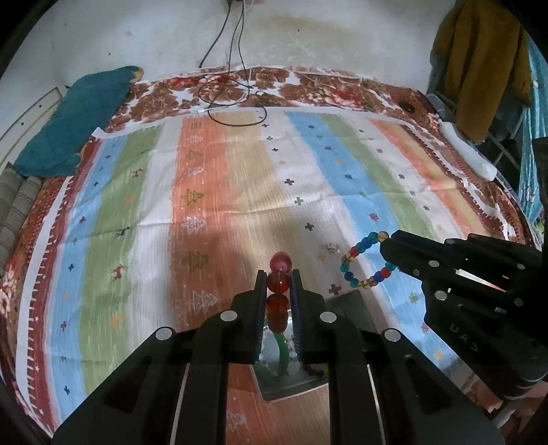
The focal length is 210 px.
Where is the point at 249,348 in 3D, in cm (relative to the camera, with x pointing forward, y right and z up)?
(6.2, -0.9, -4.1)

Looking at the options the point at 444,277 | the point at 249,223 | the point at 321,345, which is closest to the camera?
the point at 321,345

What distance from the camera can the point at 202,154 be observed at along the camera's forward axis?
1.438 ft

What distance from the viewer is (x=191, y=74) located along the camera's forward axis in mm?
688

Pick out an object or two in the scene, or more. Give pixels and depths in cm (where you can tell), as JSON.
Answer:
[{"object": "flower sheet", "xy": [308, 81], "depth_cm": 75.0}, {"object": "green bangle", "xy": [281, 346]}, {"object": "red bead bracelet", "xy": [278, 291]}, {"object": "teal blanket", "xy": [75, 119]}, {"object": "metal tray", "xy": [291, 386], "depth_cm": 20.4}]

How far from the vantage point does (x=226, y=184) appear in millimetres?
394

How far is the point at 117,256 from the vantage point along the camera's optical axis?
0.272 metres

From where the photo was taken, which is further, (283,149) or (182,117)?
(182,117)

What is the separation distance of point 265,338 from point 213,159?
1.213ft

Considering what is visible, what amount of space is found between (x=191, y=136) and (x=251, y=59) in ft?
1.891

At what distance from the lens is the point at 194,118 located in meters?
0.536

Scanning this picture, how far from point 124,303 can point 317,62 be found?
1.128 meters

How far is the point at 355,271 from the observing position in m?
0.310

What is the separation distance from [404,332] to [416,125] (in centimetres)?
97.2

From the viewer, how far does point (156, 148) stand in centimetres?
44.4

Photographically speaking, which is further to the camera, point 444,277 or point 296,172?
point 296,172

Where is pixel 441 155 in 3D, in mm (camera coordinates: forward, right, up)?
(650, 689, 298)

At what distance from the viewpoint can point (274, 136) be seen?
1.682 ft
